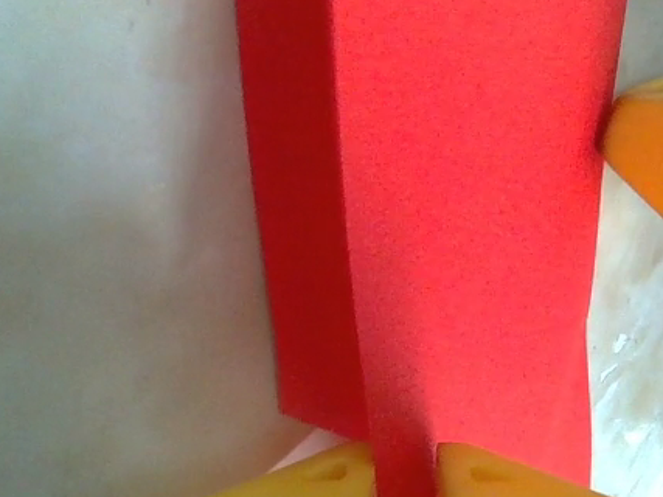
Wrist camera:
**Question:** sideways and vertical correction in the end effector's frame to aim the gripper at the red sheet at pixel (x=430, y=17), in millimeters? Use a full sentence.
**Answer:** In the end effector's frame, pointing the fingers straight at the red sheet at pixel (x=430, y=17) calls for a shift of 3 mm to the right and 63 mm up.

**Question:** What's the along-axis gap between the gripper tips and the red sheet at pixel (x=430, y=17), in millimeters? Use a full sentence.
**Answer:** Along the tool axis, the red sheet at pixel (x=430, y=17) sits beyond the tool tip by 23 mm.

